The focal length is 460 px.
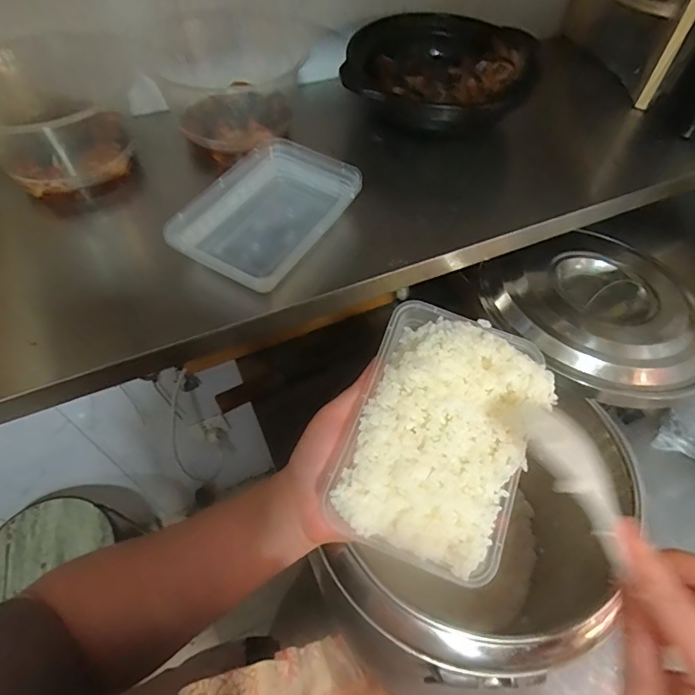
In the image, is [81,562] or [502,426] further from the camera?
[81,562]

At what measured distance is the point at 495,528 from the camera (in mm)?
280

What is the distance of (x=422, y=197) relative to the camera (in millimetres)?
581

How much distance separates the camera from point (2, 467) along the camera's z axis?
95.1 centimetres

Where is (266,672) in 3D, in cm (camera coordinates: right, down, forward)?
(-3.7, 15.0, 21.0)

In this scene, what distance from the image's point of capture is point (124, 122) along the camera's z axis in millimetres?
479

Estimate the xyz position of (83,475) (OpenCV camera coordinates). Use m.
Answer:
(-0.628, 0.307, 1.104)

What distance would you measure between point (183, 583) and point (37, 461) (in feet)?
2.885

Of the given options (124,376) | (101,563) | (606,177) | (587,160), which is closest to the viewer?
(101,563)

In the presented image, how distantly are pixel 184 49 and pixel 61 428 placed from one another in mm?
763

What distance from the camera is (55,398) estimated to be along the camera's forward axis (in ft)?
1.216

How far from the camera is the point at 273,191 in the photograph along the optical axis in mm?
480

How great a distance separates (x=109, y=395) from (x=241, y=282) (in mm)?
685

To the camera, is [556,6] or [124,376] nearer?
[124,376]

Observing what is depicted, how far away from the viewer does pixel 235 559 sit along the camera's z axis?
1.018ft

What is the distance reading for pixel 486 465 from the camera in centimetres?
29.0

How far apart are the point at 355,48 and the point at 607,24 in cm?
36.2

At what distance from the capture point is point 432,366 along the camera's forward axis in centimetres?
30.6

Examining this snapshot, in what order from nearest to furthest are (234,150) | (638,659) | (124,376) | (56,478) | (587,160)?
1. (638,659)
2. (124,376)
3. (234,150)
4. (587,160)
5. (56,478)

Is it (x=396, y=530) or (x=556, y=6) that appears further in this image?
(x=556, y=6)

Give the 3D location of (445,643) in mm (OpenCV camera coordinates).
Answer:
(77, 232, 356)

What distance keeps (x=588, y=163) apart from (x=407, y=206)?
430 mm

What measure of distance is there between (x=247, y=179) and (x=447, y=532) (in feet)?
1.209
